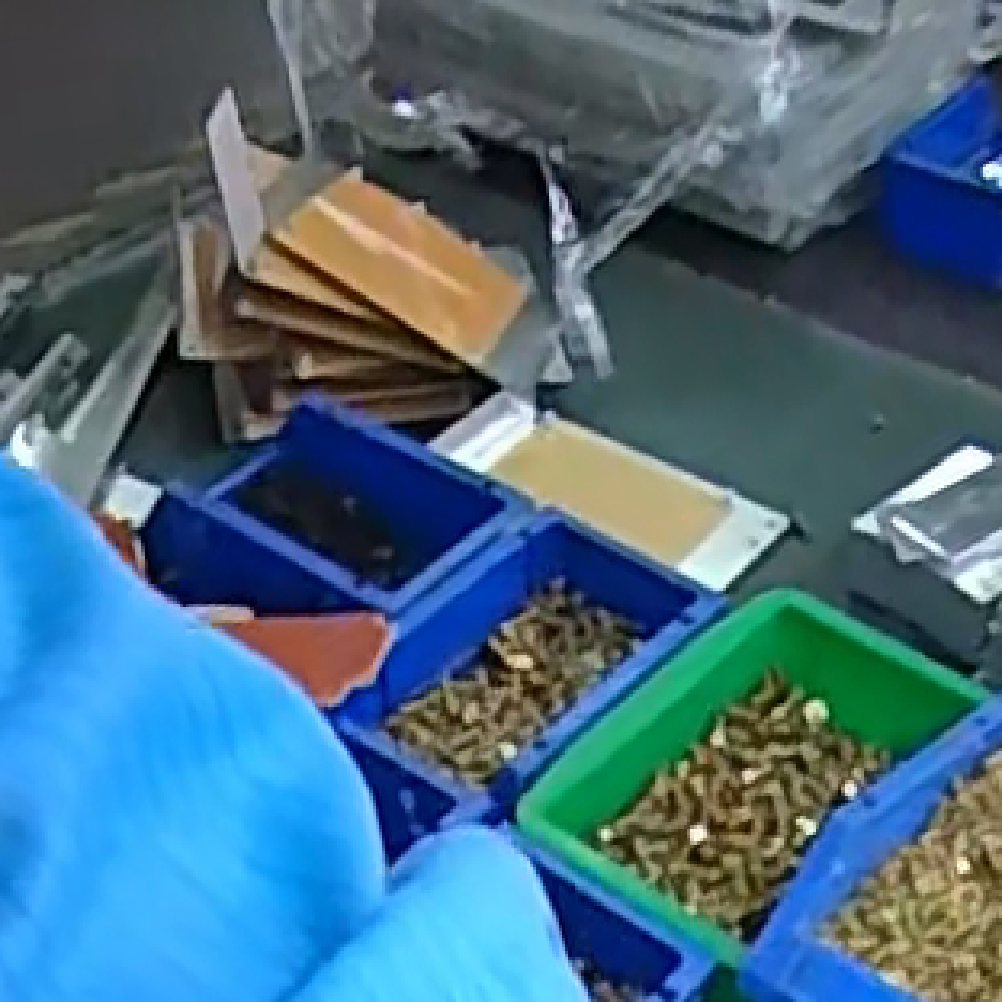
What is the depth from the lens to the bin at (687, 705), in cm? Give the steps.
Edges: (870, 626), (617, 897)
True size parallel to the image plane ≈ 14.8 cm
Size in the image = √((870 − 617)² + (897 − 626)²) = 371 px
Focal length ≈ 1990 px
Distance from the camera = focal length × true size / size in the image = 1990 × 14.8 / 371 = 79.4 cm
